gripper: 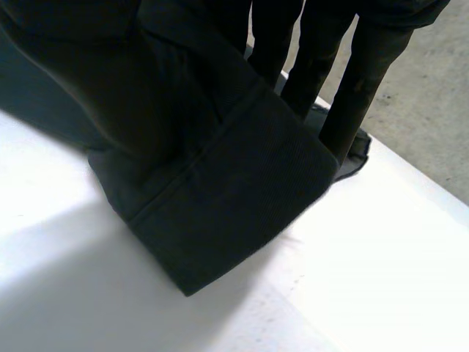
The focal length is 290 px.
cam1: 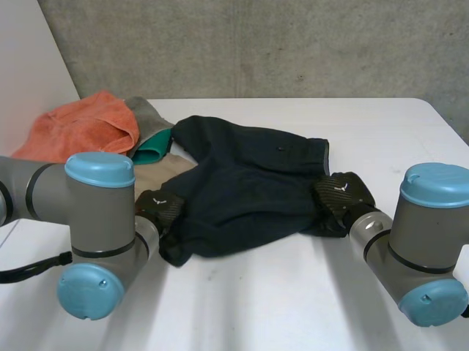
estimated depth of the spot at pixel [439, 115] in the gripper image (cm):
54.0
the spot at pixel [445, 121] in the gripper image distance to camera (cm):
53.8
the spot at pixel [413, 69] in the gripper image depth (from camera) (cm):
54.2
